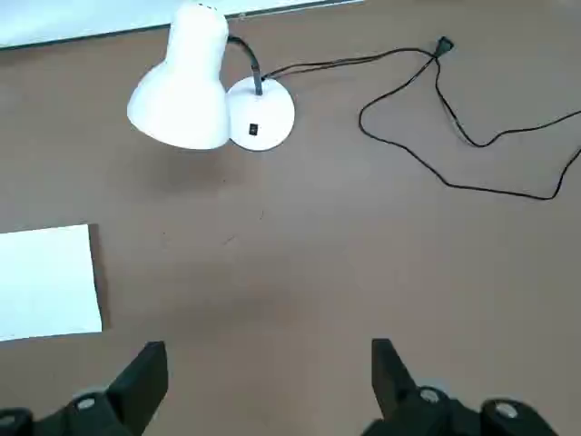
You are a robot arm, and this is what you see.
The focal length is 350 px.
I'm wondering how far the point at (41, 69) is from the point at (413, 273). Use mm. Approximately 818 mm.
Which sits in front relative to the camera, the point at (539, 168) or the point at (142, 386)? The point at (142, 386).
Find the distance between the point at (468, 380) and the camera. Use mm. Approximately 677 mm.
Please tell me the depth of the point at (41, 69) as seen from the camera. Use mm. Approximately 672 mm.
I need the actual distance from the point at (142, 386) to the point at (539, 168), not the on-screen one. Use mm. Approximately 774 mm.
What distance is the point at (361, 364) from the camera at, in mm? Approximately 677 mm.
